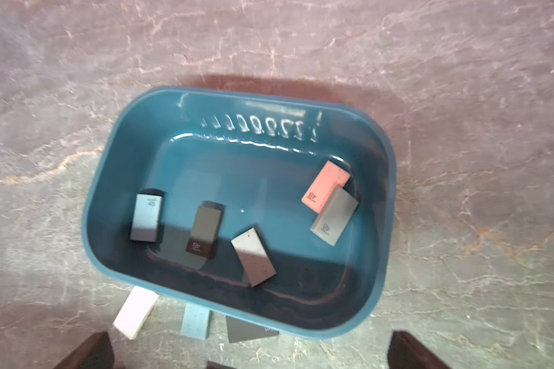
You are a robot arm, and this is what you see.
Q1. A tight bounding box around the pale grey eraser at column 331, row 222 must grow to also include the blue-grey eraser at column 149, row 203. Which side edge has to be pushed outward, the left or right one?
1. left
2. right
A1. 1

Q2. With x increasing rightward in the image, would sorting the list [the blue-grey eraser at column 149, row 203, the salmon eraser at column 334, row 177] by descending x leave it unchanged?
1. no
2. yes
A2. 1

